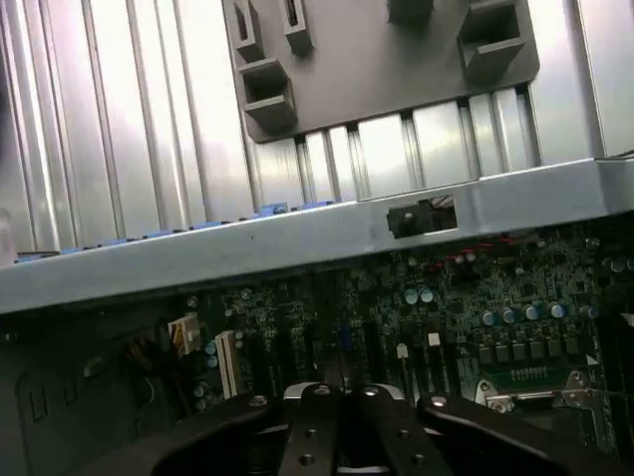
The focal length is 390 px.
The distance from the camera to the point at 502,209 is 11 centimeters.
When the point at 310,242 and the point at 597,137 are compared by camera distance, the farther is the point at 597,137.
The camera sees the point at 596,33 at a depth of 24 centimeters.
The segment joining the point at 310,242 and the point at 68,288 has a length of 10 centimeters.
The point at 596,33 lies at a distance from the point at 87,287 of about 32 centimeters.
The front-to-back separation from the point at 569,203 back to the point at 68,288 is 5 centimeters.
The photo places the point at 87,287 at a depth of 15 centimeters.
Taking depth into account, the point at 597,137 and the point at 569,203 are 19 centimeters apart.
